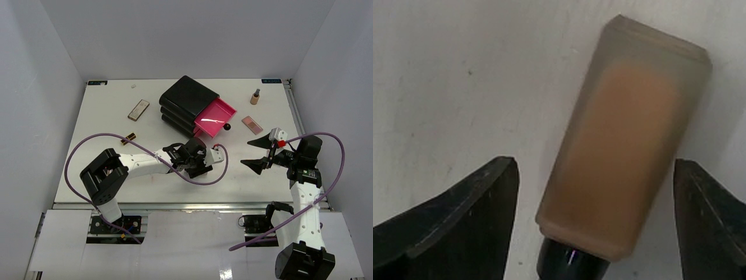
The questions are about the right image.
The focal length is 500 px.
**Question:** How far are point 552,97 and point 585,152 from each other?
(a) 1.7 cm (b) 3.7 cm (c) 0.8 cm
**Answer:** (b) 3.7 cm

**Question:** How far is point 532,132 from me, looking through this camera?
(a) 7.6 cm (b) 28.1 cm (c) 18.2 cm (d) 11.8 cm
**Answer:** (c) 18.2 cm

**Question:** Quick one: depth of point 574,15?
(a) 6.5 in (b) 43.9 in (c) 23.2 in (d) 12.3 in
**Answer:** (a) 6.5 in

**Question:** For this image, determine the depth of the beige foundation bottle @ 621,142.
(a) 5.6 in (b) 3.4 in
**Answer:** (a) 5.6 in

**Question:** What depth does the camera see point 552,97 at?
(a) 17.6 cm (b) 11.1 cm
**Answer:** (a) 17.6 cm

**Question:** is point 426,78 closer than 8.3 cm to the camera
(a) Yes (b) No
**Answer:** (b) No

